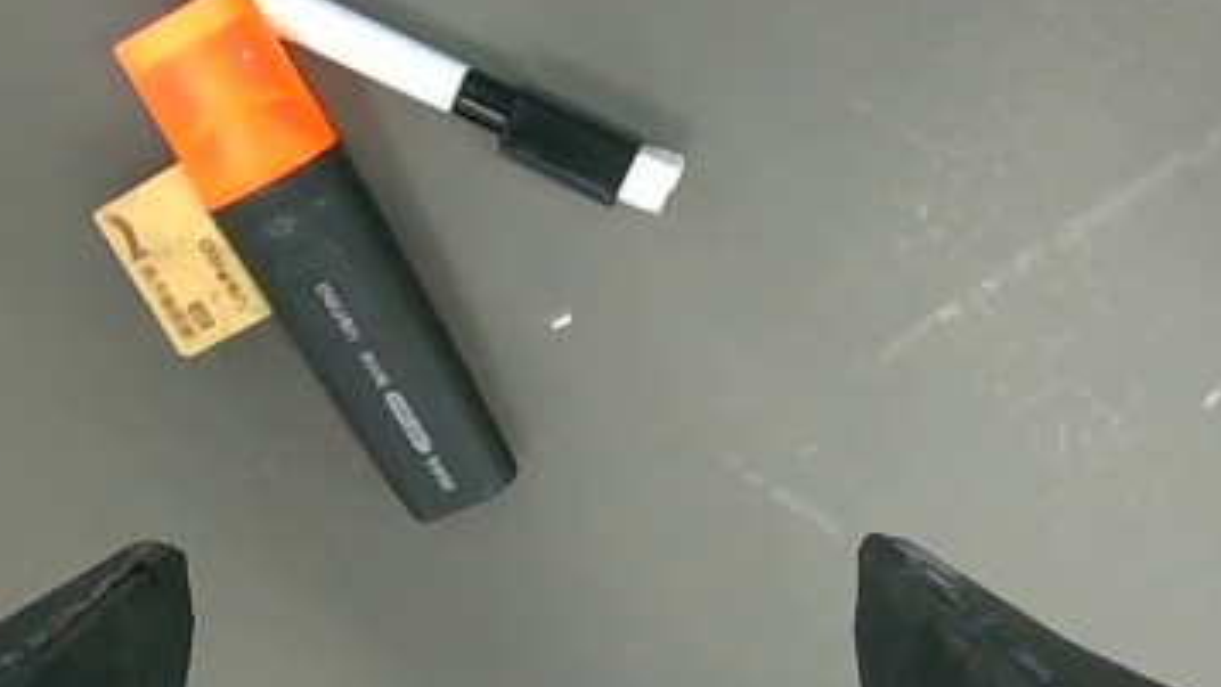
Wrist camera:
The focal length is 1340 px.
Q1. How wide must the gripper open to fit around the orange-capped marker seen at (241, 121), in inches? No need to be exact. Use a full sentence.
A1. The orange-capped marker seen at (241, 121) has a width of 1 inch.

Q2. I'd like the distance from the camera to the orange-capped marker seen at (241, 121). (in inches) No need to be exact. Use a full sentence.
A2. The distance from the camera to the orange-capped marker seen at (241, 121) is 9 inches.

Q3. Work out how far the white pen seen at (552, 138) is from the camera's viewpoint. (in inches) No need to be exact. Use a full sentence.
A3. The depth of the white pen seen at (552, 138) is 9 inches.

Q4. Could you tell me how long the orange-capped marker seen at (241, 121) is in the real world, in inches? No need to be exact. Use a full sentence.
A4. Judging from the image, the orange-capped marker seen at (241, 121) is about 4 inches long.

